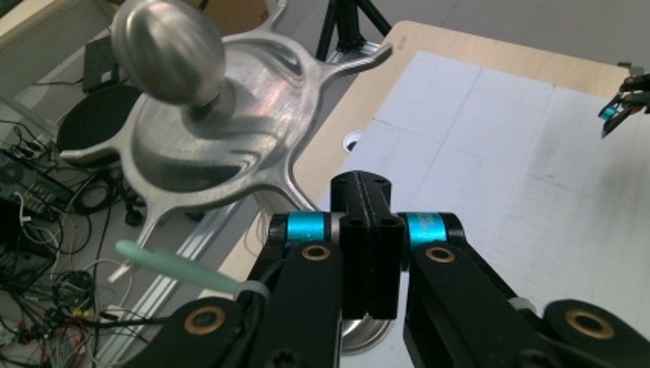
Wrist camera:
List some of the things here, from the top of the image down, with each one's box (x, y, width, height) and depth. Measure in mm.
- black tripod: [316, 0, 75, 61]; 1429 mm
- round silver metal object: [61, 0, 330, 353]; 120 mm
- black stool: [57, 84, 86, 143]; 1039 mm

